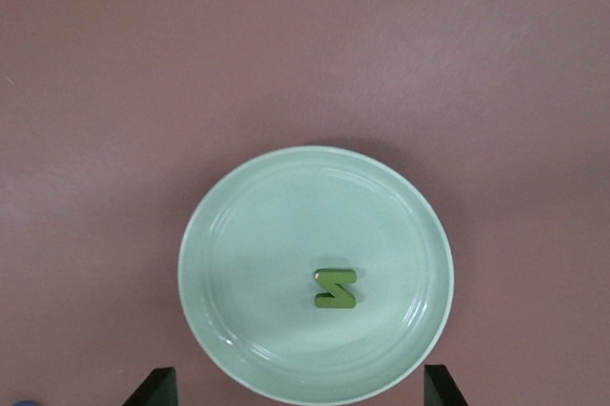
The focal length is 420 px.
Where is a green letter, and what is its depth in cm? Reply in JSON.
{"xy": [335, 288], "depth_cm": 31.6}
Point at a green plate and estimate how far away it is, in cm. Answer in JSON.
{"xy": [251, 231], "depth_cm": 31.4}
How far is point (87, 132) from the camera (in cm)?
31.0
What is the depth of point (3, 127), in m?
0.31
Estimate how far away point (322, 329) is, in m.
0.33
